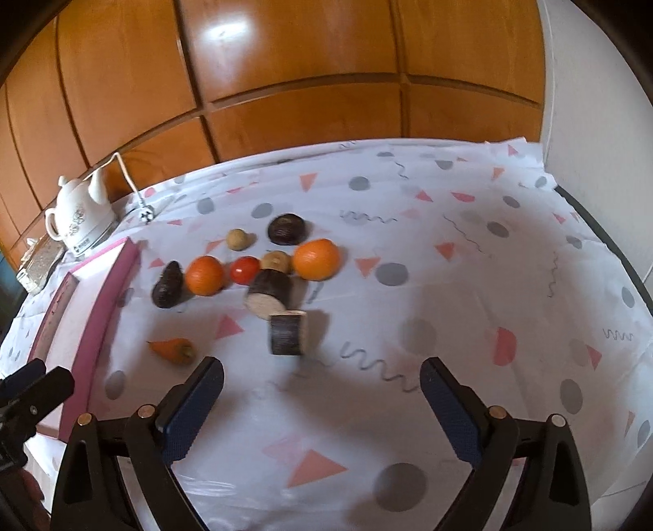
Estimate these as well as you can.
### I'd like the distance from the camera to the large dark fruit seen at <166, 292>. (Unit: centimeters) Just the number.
20.8

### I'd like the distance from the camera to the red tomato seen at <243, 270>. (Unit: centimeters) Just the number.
22.2

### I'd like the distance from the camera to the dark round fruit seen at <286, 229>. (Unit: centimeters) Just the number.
25.8

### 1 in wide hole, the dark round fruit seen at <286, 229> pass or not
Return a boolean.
false

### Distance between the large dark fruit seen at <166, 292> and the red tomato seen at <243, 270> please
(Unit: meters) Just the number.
0.081

